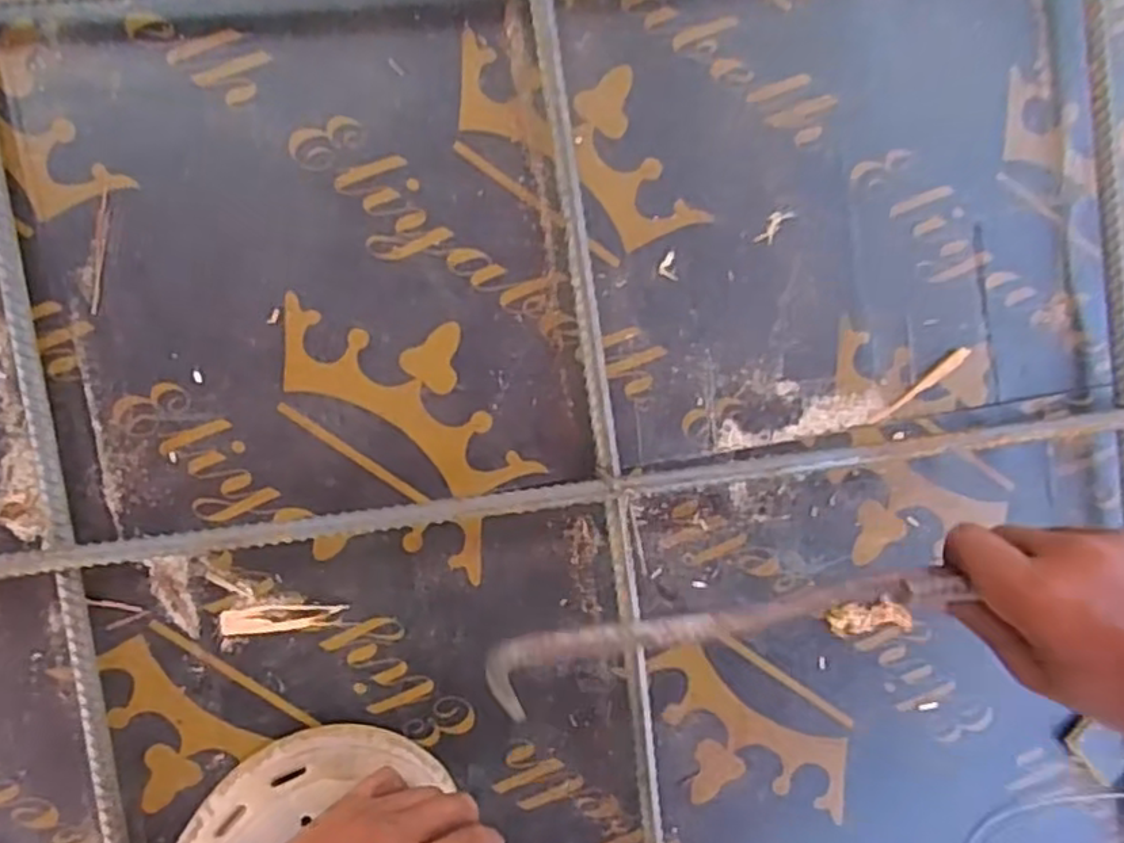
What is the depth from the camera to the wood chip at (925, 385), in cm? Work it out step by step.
Edges: (870, 423), (971, 347)
Physical size across the line of sight ~ 7.7 cm
Size in pixels = sqrt((971 - 870)**2 + (423 - 347)**2) = 126 px
Focal length ~ 840 px
Depth = focal length * physical size / size in pixels = 840 * 7.7 / 126 = 51.3 cm
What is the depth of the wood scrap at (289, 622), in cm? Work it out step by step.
Edges: (217, 624), (345, 610)
Physical size across the line of sight ~ 7.5 cm
Size in pixels = sqrt((345 - 217)**2 + (624 - 610)**2) = 129 px
Depth = focal length * physical size / size in pixels = 840 * 7.5 / 129 = 48.8 cm
